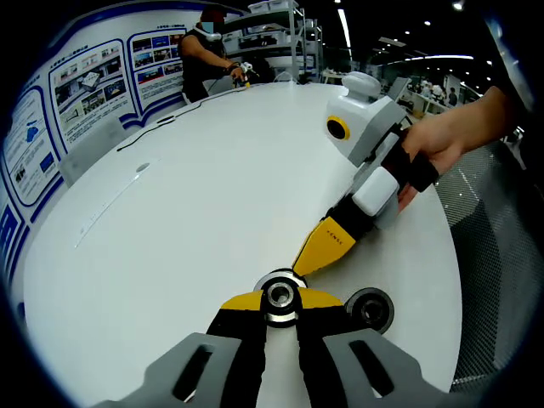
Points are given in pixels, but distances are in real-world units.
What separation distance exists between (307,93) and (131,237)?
0.955m

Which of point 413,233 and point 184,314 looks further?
point 413,233

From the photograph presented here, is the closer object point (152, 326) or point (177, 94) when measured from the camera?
point (152, 326)

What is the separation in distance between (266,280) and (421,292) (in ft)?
0.496

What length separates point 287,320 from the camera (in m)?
0.108

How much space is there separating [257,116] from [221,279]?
0.485 meters

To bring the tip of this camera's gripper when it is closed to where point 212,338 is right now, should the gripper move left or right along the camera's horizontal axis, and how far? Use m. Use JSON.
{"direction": "left", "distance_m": 0.030}

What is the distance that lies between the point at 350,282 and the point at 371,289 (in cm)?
2.5

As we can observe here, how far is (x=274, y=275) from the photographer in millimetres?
134

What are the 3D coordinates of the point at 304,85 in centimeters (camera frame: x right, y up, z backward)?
(21.2, 93.5, -112.5)

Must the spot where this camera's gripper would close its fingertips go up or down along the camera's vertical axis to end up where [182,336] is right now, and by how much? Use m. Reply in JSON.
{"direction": "down", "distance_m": 0.051}

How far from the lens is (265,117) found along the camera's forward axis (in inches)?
18.90

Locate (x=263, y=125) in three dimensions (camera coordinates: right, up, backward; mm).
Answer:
(-33, 214, -427)

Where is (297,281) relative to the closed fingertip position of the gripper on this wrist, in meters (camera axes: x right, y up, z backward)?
(0.012, 0.003, -0.013)

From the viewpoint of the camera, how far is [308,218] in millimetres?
198

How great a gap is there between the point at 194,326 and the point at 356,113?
8.72 inches

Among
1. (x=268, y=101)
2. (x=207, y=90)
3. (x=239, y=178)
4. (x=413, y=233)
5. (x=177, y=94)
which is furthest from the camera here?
(x=177, y=94)

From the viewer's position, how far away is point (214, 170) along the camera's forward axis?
0.932 ft

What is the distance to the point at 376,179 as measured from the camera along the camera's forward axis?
4.39 inches

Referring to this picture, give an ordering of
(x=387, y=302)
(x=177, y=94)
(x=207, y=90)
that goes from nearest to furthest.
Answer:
(x=387, y=302) < (x=207, y=90) < (x=177, y=94)

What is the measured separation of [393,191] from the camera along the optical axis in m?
0.109

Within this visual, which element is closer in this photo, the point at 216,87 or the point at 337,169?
the point at 337,169

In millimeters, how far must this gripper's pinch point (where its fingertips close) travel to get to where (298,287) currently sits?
12

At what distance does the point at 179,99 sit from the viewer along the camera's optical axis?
188.8 centimetres

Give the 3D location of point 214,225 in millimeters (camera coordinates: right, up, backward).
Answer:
(-72, -20, -199)

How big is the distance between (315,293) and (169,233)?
18.4 centimetres

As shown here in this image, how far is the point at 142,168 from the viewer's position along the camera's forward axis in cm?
33.4
